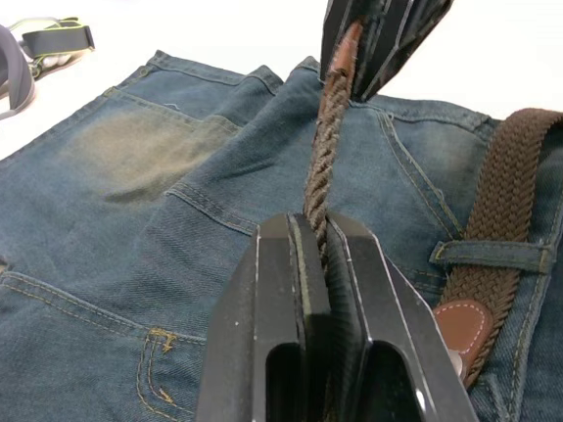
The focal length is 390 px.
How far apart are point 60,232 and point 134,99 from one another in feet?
0.563

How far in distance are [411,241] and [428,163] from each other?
5.8 centimetres

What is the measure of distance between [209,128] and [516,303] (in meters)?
0.221

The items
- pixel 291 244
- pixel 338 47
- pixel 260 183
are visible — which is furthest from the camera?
pixel 260 183

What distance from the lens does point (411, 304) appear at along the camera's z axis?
2.43 inches

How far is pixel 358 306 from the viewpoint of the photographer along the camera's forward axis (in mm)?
60

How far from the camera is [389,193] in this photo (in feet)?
0.689

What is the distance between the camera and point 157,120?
31.6 cm

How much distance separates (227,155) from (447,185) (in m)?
0.127

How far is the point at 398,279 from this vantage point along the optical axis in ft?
0.215

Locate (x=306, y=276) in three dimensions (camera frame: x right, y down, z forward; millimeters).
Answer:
(4, 11, 65)

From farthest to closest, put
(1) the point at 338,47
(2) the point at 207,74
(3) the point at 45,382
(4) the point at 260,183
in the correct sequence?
1. (2) the point at 207,74
2. (4) the point at 260,183
3. (3) the point at 45,382
4. (1) the point at 338,47

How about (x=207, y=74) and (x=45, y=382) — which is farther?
(x=207, y=74)

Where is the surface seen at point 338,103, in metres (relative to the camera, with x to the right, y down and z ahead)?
(0.014, -0.027, 0.096)

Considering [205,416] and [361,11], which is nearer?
[205,416]

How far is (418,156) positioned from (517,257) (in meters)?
0.098

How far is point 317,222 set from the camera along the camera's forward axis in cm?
8.2

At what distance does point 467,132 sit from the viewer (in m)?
0.228

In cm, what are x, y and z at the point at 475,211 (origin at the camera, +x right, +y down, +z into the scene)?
(8.6, 0.0, 16.9)

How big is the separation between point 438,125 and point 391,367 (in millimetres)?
215

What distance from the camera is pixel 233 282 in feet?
0.221

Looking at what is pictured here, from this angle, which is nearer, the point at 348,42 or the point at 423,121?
the point at 348,42

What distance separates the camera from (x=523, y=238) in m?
0.148
